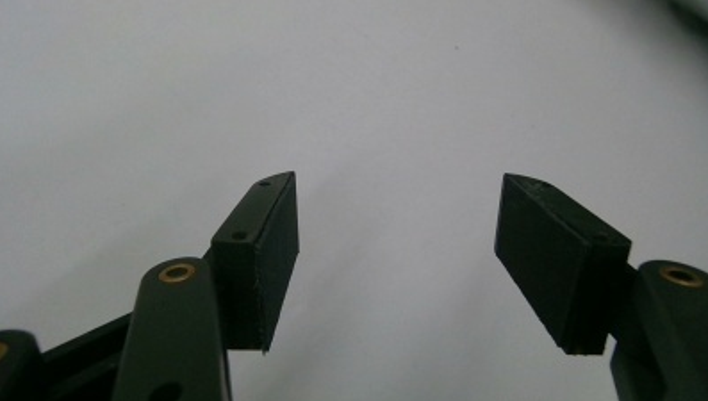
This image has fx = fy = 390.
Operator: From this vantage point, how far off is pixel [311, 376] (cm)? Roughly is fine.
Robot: 14 cm
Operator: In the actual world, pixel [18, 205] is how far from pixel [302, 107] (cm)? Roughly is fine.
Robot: 12 cm
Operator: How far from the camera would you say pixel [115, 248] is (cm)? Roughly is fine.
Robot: 15 cm
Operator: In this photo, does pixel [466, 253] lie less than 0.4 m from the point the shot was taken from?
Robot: yes
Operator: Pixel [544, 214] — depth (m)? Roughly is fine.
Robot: 0.09 m
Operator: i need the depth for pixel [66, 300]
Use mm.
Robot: 137 mm
